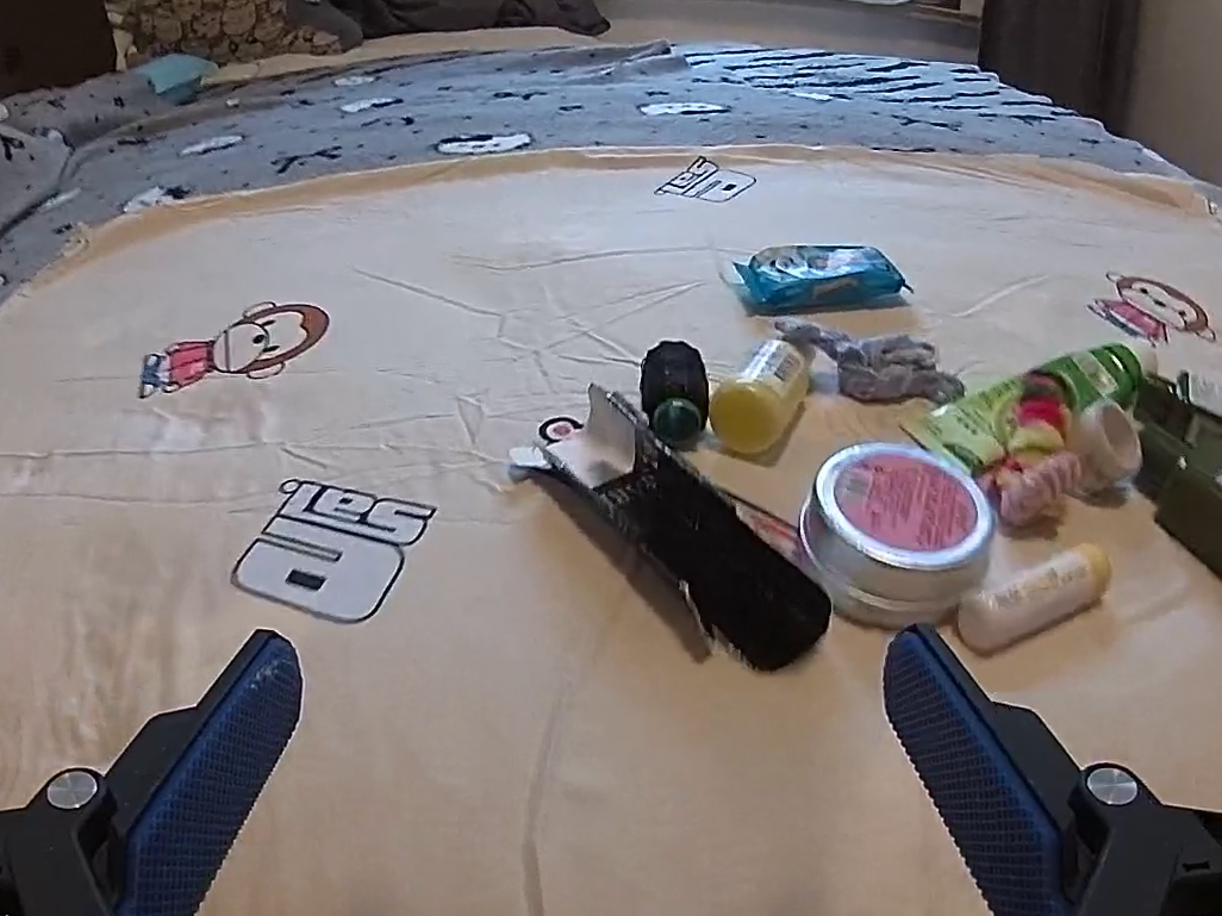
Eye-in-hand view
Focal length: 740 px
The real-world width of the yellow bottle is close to 1.2 in.
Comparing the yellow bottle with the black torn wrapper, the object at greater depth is the yellow bottle.
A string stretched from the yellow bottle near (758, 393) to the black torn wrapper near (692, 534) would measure 2.8 in.
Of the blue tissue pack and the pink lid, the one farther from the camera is the blue tissue pack.
